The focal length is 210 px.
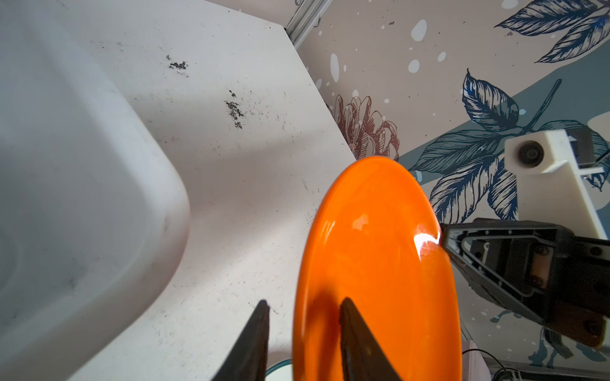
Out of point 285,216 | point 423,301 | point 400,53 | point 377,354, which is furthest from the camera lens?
point 400,53

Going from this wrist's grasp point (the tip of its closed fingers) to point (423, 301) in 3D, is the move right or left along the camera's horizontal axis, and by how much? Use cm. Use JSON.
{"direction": "right", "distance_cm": 8.4}

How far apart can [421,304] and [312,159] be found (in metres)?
0.313

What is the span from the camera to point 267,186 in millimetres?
326

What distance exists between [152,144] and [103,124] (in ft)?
0.063

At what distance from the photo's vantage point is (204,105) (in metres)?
0.306

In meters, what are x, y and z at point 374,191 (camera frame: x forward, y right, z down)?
(0.121, 0.040, 0.003)

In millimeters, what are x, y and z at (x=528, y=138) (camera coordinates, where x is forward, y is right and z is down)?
(179, 188, -37)

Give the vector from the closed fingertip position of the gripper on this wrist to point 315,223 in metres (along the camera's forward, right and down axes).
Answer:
(-0.010, 0.005, -0.037)

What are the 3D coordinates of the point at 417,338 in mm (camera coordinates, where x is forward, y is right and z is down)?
(140, 74, 93)

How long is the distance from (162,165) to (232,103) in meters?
0.271

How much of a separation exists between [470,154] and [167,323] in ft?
1.870

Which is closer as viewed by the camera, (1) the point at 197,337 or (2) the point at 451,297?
(2) the point at 451,297

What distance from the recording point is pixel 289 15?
559 mm

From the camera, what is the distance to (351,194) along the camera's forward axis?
105 mm

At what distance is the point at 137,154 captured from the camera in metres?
0.096

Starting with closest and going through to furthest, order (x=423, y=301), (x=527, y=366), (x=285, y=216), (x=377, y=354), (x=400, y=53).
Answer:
(x=377, y=354)
(x=423, y=301)
(x=285, y=216)
(x=400, y=53)
(x=527, y=366)

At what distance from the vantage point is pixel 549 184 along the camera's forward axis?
17.0 cm

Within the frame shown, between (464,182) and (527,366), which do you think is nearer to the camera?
(464,182)

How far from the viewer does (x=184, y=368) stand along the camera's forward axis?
0.190m

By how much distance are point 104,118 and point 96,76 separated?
2.1 centimetres

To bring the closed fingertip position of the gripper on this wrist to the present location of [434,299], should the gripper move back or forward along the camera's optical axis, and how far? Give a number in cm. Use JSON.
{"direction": "forward", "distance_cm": 5.8}

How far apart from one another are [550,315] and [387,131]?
450 millimetres

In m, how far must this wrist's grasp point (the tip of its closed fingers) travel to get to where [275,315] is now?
0.196

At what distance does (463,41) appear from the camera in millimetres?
406

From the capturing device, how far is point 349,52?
54.1 cm

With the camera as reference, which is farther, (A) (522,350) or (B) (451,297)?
(A) (522,350)
